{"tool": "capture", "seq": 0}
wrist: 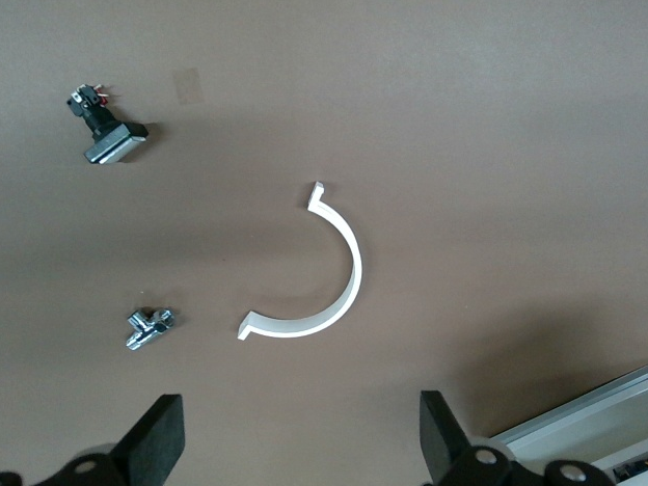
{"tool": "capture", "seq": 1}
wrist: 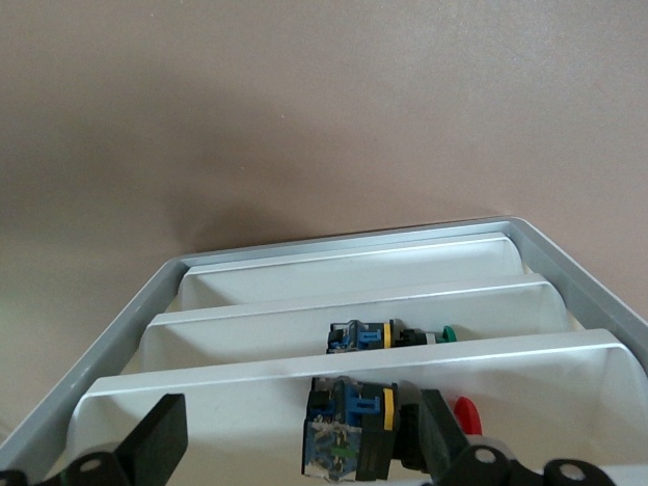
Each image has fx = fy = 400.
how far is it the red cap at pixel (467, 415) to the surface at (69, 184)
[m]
Around 0.327 m
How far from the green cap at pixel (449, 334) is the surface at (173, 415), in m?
Around 0.165 m
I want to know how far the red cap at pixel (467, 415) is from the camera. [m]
Around 0.172 m
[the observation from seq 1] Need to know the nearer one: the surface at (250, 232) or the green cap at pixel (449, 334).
The green cap at pixel (449, 334)
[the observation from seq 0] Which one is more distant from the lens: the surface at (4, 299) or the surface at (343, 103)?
The surface at (4, 299)
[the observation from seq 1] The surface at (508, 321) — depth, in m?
Around 0.241 m
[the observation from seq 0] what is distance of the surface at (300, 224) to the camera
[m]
Around 0.419 m
